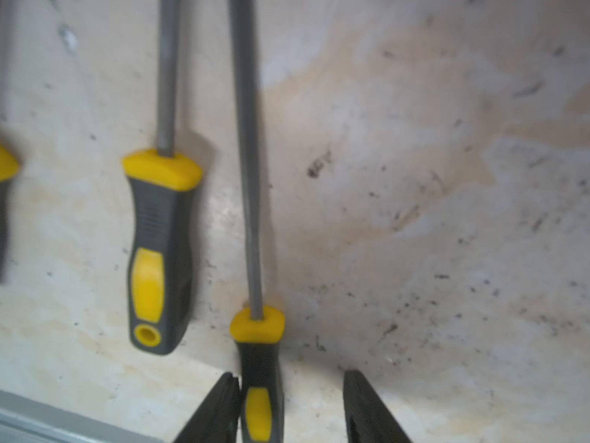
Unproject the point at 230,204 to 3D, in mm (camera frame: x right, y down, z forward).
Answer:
(-18, -4, 67)

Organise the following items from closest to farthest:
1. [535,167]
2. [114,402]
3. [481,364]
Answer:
1. [535,167]
2. [481,364]
3. [114,402]

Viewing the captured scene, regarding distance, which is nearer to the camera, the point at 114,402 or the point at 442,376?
the point at 442,376

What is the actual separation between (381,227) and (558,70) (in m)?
0.044

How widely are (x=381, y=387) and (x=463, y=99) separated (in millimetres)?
87

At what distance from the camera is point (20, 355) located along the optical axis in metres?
0.104

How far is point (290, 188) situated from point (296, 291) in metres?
0.030

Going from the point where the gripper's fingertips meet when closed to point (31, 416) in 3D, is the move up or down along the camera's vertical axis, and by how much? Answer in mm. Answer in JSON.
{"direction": "down", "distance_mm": 39}

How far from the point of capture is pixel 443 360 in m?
0.081

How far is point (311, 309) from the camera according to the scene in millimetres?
78

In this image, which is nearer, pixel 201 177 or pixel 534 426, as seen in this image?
pixel 201 177

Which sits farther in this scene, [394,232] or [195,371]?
[195,371]

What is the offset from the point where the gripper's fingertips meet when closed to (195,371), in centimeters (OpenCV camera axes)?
(-3.9, 0.1, 0.3)

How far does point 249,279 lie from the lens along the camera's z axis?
7.3 cm

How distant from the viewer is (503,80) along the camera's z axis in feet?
0.169

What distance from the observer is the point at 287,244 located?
70 millimetres

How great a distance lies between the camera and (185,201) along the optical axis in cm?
6.1

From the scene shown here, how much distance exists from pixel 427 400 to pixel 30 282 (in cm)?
14.8

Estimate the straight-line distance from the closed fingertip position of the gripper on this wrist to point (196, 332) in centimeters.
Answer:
3.9

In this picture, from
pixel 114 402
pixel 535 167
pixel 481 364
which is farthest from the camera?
pixel 114 402

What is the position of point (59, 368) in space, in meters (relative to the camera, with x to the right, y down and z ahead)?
(-0.103, 0.060, 0.105)

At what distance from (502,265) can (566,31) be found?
48mm

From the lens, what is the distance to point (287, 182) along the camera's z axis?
0.209 feet

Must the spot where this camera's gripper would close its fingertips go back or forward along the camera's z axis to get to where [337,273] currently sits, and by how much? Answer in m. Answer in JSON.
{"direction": "back", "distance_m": 0.021}

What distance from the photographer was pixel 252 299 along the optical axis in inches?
2.93

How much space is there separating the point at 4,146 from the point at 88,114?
28mm

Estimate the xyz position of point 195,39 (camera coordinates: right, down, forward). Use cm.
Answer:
(-2.1, -3.6, 5.4)
